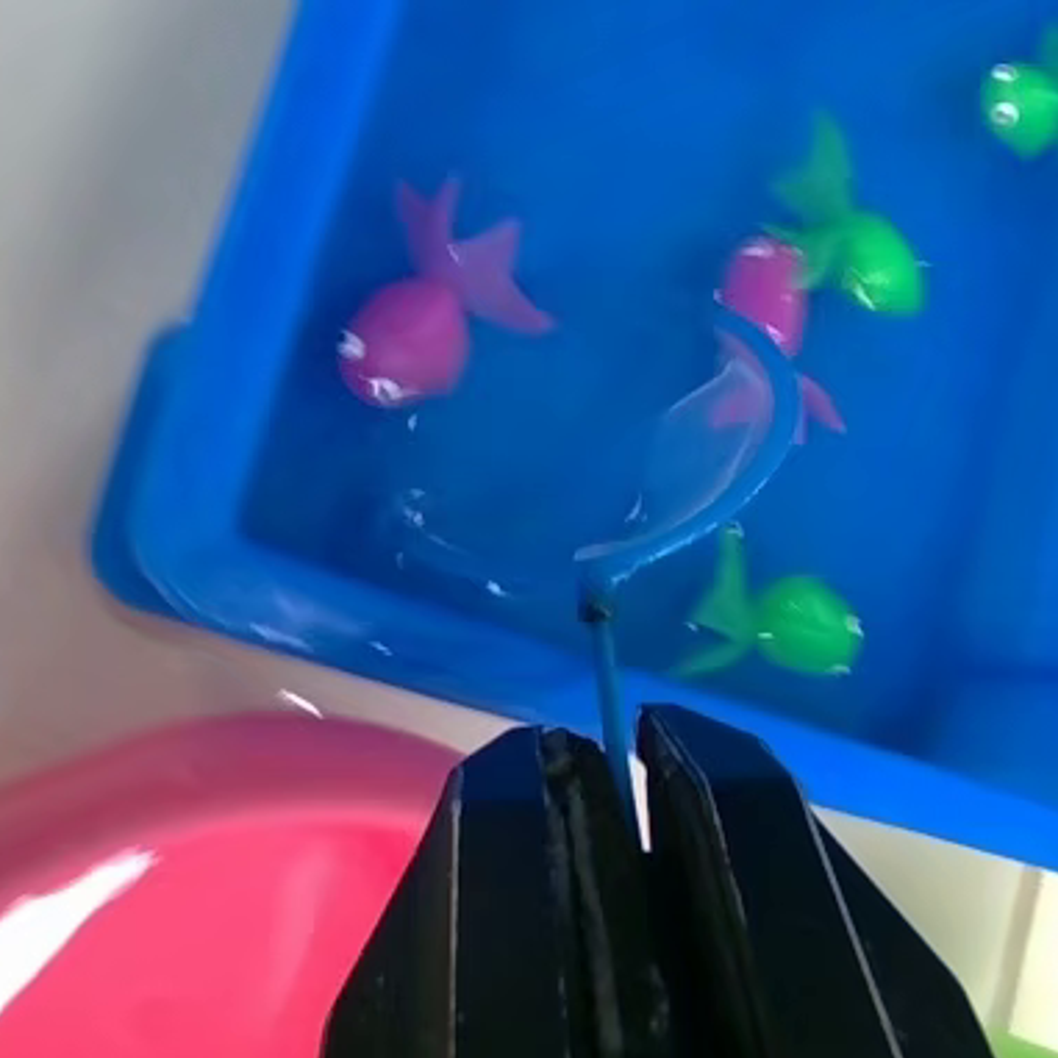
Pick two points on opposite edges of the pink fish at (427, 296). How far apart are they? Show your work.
True size: about 3.1 cm
Edges: (397, 209), (457, 379)
Size in pixels = sqrt((457 - 397)^2 + (379 - 209)^2) = 180 px
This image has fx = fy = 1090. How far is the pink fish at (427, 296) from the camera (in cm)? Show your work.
Distance from the camera = focal length * true size / size in pixels = 1090 * 3.1 / 180 = 18.8 cm
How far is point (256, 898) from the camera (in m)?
0.185
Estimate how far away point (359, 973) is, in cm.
6.5
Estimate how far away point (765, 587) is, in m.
0.212
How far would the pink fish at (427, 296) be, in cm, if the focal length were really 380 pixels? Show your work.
Distance from the camera = focal length * true size / size in pixels = 380 * 3.1 / 180 = 6.5 cm
